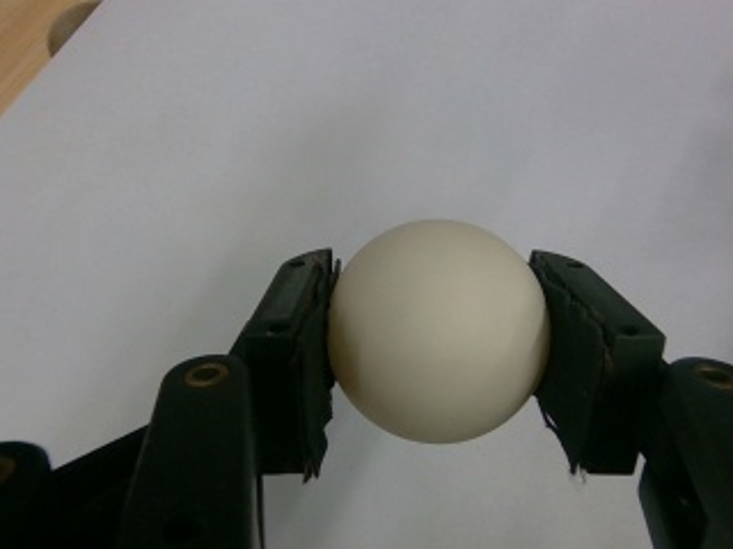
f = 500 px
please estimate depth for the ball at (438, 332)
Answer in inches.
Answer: That's 3.1 in.
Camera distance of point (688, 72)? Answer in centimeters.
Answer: About 24.2 cm from the camera.
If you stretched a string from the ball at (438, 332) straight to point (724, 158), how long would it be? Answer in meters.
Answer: Roughly 0.227 m.
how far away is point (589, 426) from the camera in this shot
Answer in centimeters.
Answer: That's 7.4 cm.
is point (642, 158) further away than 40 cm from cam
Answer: Nope.
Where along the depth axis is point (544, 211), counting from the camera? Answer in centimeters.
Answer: 22.6 cm or so.
